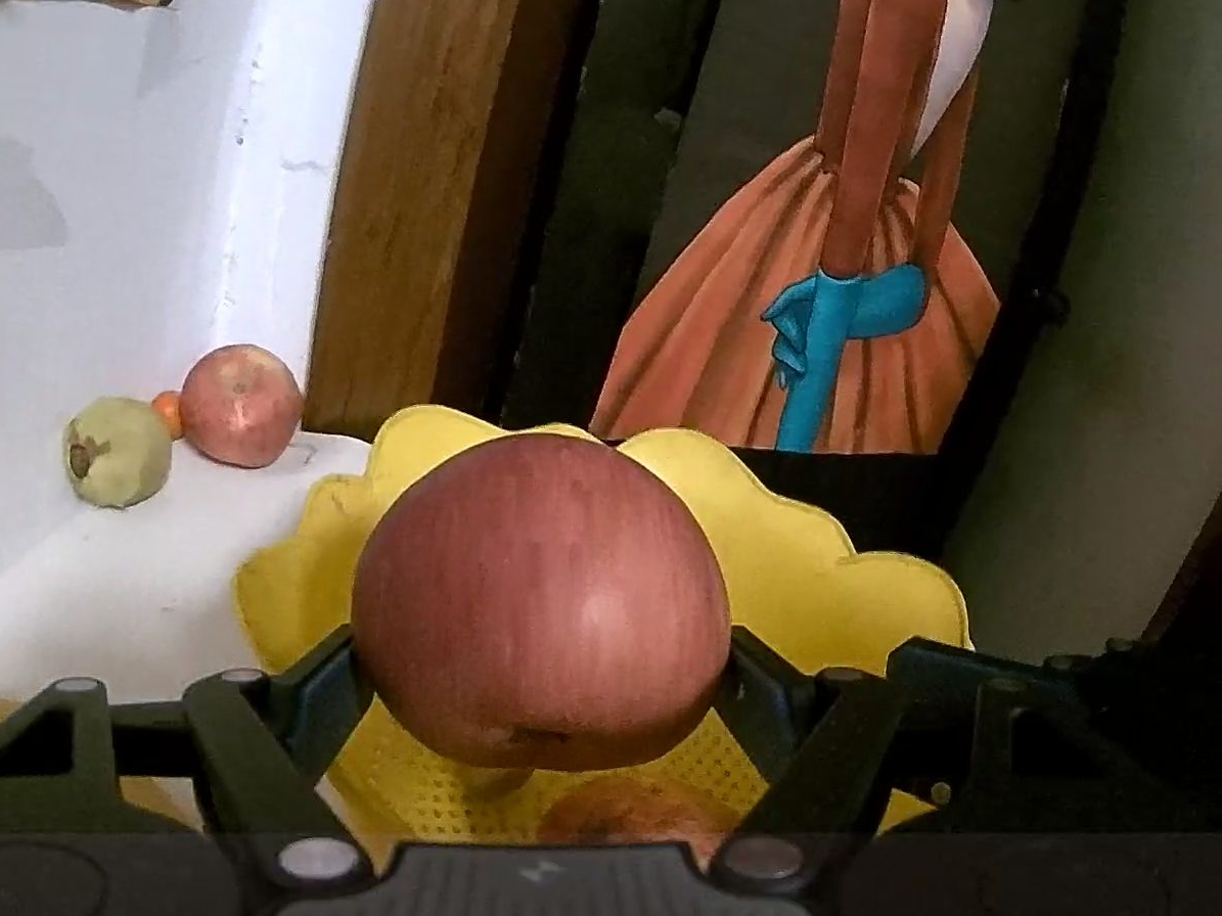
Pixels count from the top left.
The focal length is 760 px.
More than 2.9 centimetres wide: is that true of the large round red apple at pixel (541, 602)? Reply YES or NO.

YES.

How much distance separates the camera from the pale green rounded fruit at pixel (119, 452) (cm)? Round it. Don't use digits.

Thirty-one centimetres.

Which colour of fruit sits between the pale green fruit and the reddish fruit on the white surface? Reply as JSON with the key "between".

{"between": "orange"}

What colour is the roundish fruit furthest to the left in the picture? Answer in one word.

Green

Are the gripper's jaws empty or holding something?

Holding something

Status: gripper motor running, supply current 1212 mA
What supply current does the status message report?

1212 mA

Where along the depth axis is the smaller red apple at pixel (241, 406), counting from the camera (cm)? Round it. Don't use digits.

Thirty-seven centimetres.

